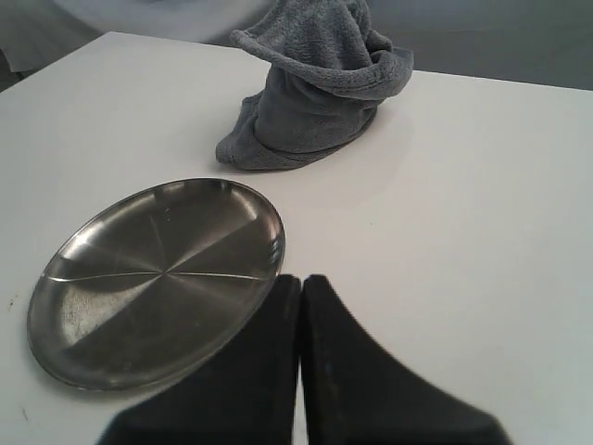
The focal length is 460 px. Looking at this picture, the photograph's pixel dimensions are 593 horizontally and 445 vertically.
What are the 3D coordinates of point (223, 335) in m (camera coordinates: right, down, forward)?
(-0.063, 0.115, 0.401)

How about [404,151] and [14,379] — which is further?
[404,151]

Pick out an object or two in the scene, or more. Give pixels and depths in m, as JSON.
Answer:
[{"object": "towel", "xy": [311, 88], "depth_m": 0.498}, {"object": "plate", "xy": [153, 277], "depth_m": 0.468}]

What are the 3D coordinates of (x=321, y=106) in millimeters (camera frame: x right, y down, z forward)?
(29, -109, 510)

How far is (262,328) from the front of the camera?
8.7 centimetres

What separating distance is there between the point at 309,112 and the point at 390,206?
14.0 cm

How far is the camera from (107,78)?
2.844ft

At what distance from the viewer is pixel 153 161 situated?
2.061 feet

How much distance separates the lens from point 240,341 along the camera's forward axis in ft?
0.268

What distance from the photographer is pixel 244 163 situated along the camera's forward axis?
0.560 m

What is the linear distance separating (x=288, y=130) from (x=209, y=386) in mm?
481

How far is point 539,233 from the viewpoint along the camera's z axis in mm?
421

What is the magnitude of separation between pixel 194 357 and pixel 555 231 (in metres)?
0.341

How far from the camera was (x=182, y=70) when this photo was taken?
32.50 inches

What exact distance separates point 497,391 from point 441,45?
0.921 m

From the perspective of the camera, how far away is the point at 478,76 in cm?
107.6

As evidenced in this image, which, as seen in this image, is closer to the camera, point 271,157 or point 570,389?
point 570,389

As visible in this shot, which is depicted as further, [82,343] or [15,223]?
[15,223]
